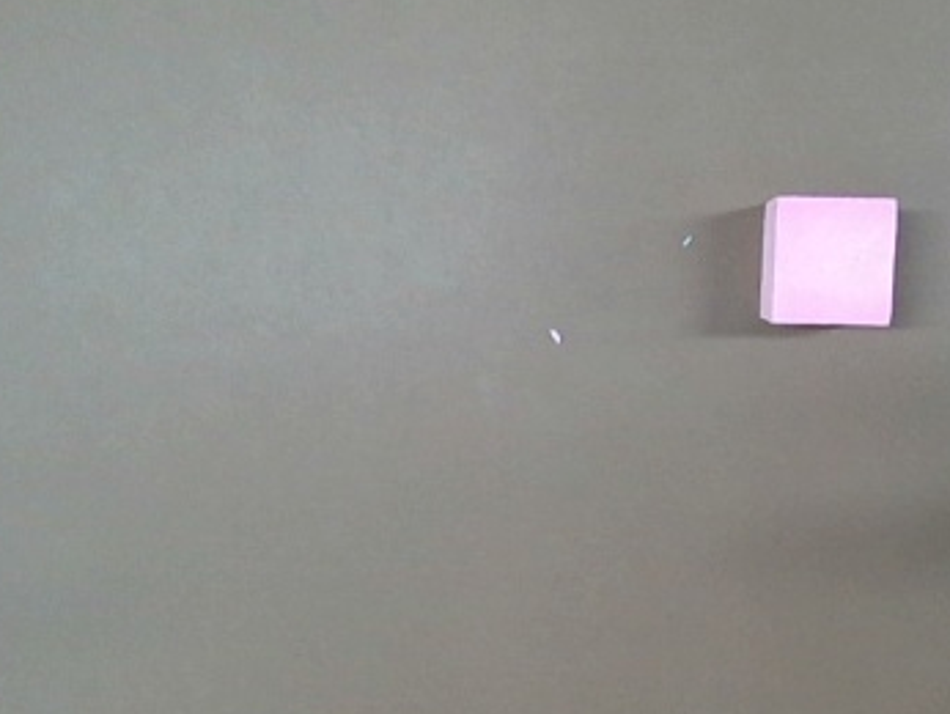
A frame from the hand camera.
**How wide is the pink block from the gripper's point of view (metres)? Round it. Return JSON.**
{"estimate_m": 0.06}

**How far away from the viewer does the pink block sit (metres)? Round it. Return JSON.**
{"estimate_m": 0.53}

